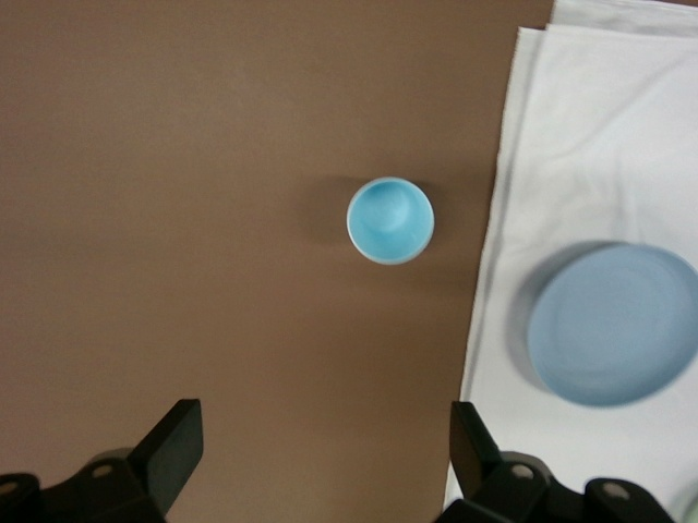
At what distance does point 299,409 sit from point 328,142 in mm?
321

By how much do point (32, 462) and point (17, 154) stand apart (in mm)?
394

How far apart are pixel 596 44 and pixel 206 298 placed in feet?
1.587

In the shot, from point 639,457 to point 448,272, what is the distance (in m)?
0.359

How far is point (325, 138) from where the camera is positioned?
43.6 centimetres

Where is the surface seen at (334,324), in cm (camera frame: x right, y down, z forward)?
(-2.1, 6.7, 49.2)

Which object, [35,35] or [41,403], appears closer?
[35,35]

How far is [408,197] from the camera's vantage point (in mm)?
435

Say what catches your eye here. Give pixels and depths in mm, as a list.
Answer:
- blue plate [616,324]: 481 mm

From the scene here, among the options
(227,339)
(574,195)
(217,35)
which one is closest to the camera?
(217,35)

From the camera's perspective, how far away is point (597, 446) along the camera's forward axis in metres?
0.534

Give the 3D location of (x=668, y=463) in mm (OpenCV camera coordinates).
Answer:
(407, 255, 541)

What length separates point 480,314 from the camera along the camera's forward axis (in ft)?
1.596

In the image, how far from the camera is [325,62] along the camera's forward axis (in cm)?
41.6

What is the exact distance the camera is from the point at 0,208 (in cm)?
45.9

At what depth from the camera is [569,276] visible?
46.7 cm

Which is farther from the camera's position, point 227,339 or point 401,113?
point 227,339

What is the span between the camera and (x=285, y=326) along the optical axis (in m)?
0.494
